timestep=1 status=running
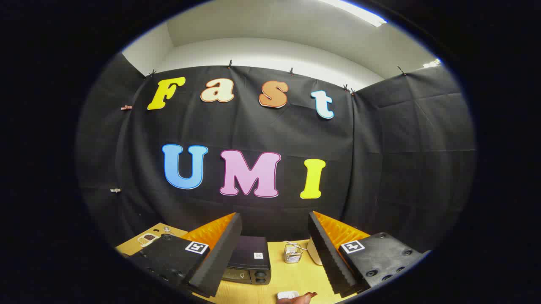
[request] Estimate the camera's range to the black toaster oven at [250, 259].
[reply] ~0.312 m
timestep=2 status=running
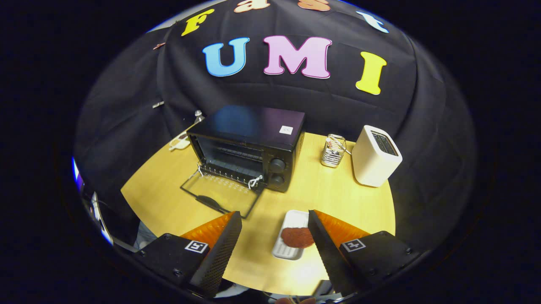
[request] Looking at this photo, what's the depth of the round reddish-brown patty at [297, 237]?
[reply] ~0.249 m
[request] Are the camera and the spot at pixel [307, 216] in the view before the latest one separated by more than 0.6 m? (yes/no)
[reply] yes
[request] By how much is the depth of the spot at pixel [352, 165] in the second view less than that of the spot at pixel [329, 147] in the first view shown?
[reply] 0.446 m
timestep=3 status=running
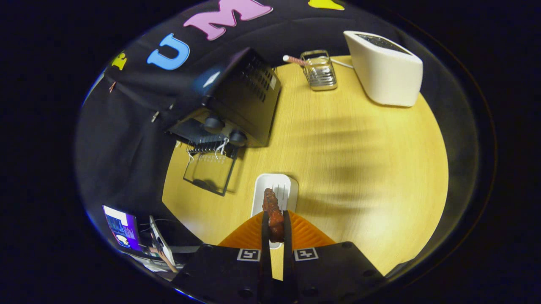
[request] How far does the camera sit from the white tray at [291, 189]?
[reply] ~0.235 m
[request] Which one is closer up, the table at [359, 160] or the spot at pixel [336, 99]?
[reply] the table at [359, 160]
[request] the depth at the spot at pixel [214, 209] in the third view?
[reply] ~0.363 m
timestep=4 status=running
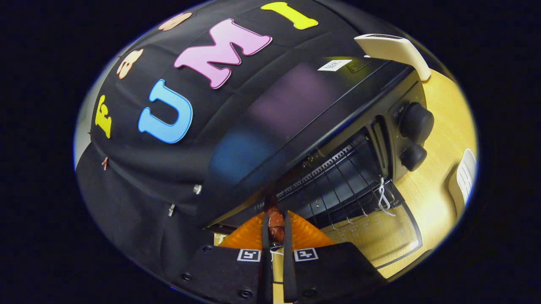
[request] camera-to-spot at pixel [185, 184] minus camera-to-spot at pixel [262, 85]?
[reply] ~0.285 m
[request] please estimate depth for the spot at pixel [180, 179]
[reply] ~0.744 m
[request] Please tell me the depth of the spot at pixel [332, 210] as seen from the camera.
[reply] ~0.220 m
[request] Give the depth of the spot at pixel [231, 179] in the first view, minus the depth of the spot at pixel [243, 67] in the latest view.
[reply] 0.337 m
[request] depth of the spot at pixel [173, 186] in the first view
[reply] ~0.693 m
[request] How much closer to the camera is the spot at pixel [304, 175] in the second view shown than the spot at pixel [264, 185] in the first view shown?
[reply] 0.334 m
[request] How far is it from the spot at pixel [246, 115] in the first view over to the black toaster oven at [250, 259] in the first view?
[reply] ~0.844 m
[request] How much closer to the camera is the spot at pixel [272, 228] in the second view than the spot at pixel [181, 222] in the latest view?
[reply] 0.425 m
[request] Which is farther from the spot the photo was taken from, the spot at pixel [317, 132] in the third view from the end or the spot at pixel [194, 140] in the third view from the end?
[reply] the spot at pixel [317, 132] in the third view from the end
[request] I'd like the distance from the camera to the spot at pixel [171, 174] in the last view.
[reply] ~0.696 m
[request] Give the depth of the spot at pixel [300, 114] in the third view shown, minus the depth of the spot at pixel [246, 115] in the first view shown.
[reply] -0.497 m
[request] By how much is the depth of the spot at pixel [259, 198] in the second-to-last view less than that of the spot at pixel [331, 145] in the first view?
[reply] 0.676 m
